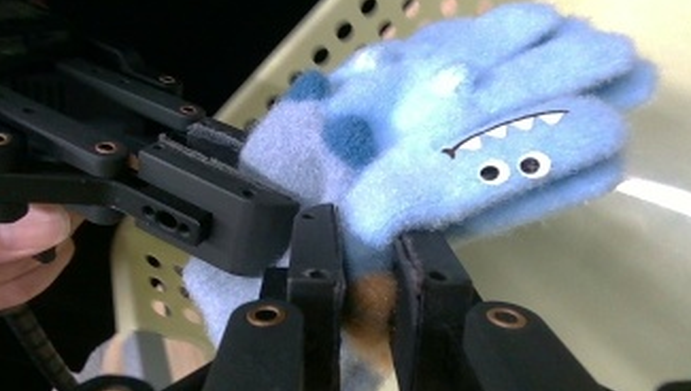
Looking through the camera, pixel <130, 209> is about 4 inches away.
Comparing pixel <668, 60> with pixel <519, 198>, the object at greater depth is pixel <668, 60>.
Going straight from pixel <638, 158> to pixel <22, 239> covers 8 inches.
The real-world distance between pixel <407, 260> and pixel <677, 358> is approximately 5 inches.
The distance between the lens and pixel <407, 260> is 3 inches.
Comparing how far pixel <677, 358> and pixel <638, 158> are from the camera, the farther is pixel <638, 158>.
